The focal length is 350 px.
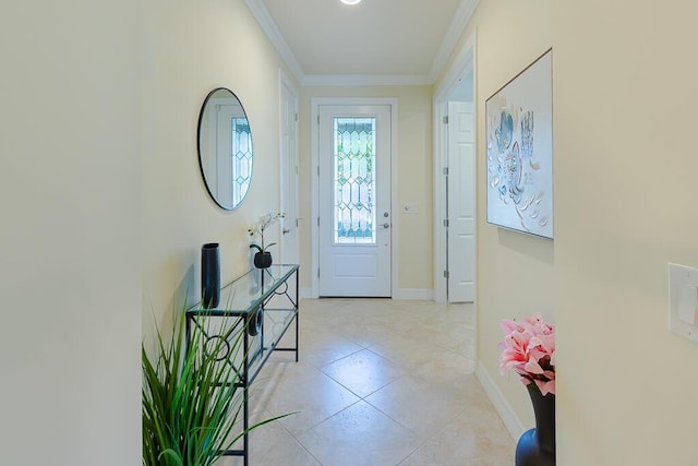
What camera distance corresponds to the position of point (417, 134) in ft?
13.5

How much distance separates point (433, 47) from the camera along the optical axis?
3.23 meters

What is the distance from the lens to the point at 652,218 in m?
0.64

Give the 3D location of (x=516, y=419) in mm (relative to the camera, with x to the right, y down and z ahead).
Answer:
(832, 927, 1716)

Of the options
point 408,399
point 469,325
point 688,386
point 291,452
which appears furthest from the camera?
point 469,325

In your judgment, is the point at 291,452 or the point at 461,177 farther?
the point at 461,177

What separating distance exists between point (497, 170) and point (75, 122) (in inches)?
72.9

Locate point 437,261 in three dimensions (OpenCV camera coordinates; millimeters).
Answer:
(1039, 332, 4035)

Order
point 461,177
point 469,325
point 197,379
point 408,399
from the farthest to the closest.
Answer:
point 461,177
point 469,325
point 408,399
point 197,379

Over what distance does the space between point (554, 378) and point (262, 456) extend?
1318mm

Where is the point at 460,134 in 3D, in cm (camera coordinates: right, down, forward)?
(127, -112, 393)

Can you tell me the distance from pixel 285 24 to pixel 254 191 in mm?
1441

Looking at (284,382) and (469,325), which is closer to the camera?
(284,382)

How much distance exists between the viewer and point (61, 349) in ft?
1.77

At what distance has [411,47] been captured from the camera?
3238 millimetres

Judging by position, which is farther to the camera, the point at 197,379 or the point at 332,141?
the point at 332,141

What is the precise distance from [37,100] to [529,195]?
5.32 feet

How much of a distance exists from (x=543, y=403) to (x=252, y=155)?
2.16m

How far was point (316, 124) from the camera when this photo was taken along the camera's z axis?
4125 millimetres

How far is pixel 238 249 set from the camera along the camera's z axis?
223 cm

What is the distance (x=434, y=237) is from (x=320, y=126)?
1905mm

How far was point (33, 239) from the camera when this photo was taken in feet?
1.62

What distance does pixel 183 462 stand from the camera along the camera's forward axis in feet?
3.42
